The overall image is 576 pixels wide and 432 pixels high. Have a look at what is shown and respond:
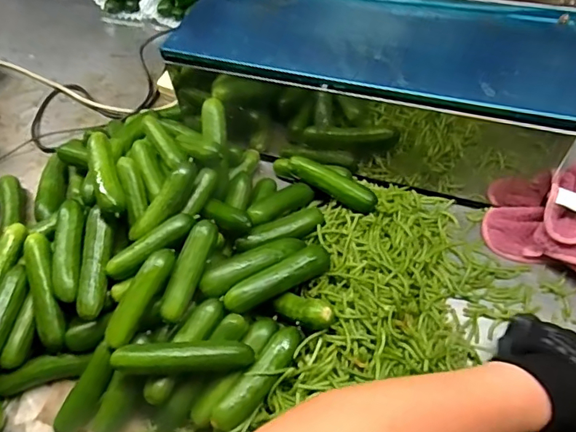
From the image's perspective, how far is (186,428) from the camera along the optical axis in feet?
1.59

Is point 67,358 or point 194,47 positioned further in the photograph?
point 194,47

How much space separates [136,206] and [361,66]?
0.30 meters

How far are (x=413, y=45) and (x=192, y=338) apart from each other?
0.42 m

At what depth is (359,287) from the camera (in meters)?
0.53

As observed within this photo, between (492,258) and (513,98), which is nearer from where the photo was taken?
(513,98)

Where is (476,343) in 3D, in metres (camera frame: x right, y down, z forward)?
(0.203, 0.137, 0.525)

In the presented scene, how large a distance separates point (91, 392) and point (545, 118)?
53.0 centimetres

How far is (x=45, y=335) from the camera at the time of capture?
1.671 feet

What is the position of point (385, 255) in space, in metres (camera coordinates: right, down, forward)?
(0.112, 0.046, 0.559)

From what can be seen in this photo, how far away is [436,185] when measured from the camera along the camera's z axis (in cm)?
64.6

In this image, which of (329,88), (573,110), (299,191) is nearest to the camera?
(573,110)

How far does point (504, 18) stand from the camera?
1.933 feet

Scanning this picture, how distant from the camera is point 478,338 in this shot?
0.53m

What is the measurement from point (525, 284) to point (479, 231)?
0.08 meters

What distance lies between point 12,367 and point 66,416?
0.264ft

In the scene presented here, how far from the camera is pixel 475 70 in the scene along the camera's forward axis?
0.53m

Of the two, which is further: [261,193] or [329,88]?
[261,193]

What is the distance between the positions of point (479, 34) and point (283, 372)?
451 millimetres

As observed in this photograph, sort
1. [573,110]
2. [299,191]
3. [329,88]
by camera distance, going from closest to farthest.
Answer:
1. [573,110]
2. [329,88]
3. [299,191]

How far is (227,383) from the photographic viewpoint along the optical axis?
1.546 ft

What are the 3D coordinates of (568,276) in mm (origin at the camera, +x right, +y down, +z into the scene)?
(320, 69, 555)

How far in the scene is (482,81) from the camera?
20.33 inches
